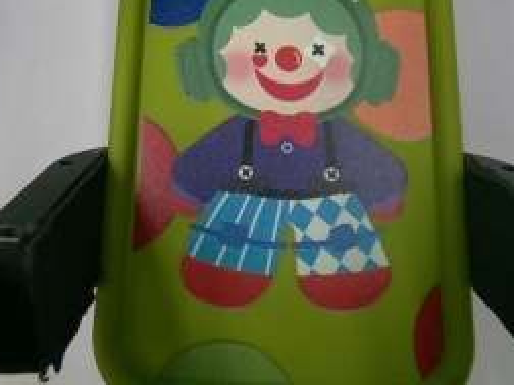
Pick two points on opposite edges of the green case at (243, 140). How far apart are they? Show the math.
Physical span ~ 6.5 cm
Opposite edges: (111, 140), (459, 140)
Apparent span = 459 - 111 = 348 px
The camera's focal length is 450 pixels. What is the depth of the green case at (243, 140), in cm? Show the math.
Distance from the camera = focal length * physical span / apparent span = 450 * 6.5 / 348 = 8.4 cm
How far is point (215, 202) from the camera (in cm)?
8.0
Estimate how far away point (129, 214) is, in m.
0.08
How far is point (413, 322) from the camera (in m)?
0.08
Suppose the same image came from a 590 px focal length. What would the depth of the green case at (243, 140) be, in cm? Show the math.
Distance from the camera = focal length * physical span / apparent span = 590 * 6.5 / 348 = 11.0 cm
